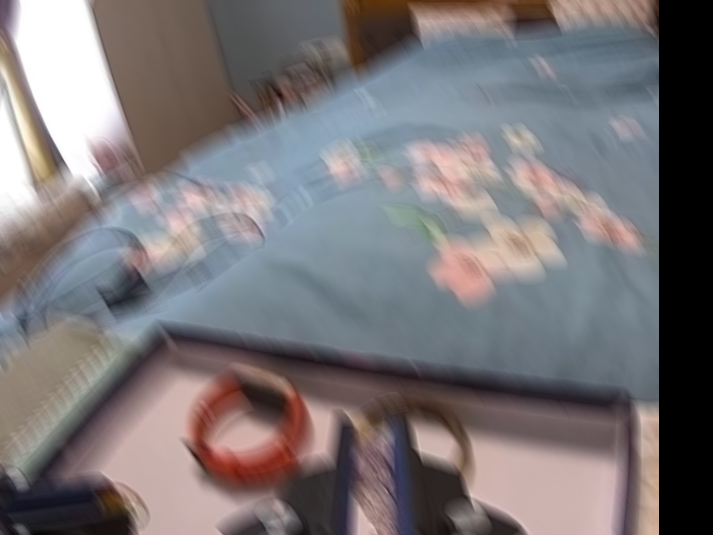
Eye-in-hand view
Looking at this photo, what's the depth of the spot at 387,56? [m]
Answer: 2.09
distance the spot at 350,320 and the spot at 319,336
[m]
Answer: 0.03
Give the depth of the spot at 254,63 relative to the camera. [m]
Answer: 2.63
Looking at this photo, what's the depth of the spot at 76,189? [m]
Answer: 2.09
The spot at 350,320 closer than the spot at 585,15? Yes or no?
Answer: yes
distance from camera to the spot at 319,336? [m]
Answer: 0.44
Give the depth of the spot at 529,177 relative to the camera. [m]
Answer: 0.63
